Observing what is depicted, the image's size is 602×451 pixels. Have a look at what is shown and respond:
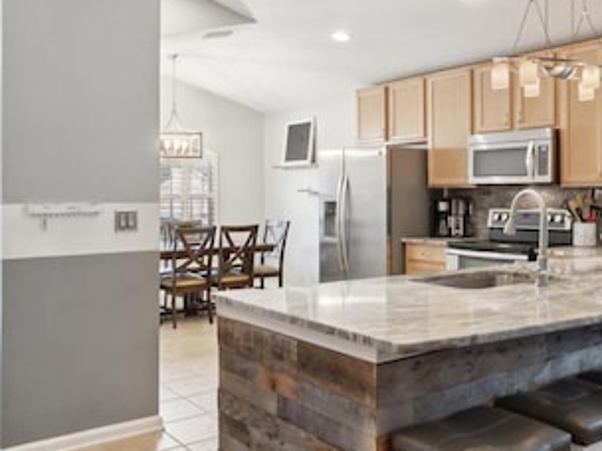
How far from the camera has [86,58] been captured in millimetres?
3052

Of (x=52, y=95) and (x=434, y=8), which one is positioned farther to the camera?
(x=434, y=8)

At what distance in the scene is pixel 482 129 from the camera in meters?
5.15

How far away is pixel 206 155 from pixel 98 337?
482 centimetres

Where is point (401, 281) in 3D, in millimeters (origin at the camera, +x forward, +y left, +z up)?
(2726, -421, -243)

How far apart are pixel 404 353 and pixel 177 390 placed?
2.65 m

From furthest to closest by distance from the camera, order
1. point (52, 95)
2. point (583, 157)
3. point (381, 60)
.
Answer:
1. point (381, 60)
2. point (583, 157)
3. point (52, 95)

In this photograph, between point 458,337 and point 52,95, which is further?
point 52,95

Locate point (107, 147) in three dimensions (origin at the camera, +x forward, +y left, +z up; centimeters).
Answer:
(315, 101, 41)

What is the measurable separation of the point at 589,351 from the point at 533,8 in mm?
2715

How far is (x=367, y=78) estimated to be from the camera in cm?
615

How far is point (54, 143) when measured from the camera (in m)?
2.97

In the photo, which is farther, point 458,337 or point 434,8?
point 434,8

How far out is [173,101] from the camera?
7497mm

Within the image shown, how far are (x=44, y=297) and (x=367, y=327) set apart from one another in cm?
185

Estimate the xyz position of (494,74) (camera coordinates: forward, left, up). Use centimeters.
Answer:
(266, -79, 63)

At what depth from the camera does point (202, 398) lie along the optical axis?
3.86 metres

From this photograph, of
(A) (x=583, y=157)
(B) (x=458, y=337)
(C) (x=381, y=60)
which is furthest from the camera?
(C) (x=381, y=60)

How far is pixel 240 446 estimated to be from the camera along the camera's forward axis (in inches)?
92.7

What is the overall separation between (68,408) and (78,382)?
5.2 inches

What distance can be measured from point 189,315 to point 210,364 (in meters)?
1.83

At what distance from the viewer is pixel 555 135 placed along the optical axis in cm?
466

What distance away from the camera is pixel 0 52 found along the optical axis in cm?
283
